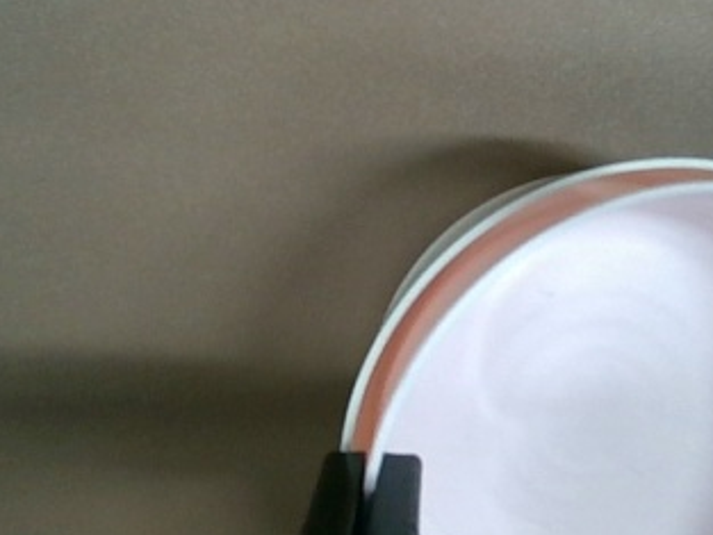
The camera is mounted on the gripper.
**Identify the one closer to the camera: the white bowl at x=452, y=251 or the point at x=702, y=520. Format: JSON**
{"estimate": "white bowl at x=452, y=251"}

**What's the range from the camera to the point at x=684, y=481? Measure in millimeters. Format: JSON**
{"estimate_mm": 189}

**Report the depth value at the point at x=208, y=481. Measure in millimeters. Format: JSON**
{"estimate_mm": 203}

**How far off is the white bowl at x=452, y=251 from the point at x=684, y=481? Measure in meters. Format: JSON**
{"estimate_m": 0.077}

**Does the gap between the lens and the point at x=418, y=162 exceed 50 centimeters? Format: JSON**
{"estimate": false}

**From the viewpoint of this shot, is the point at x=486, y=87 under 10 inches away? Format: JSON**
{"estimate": true}

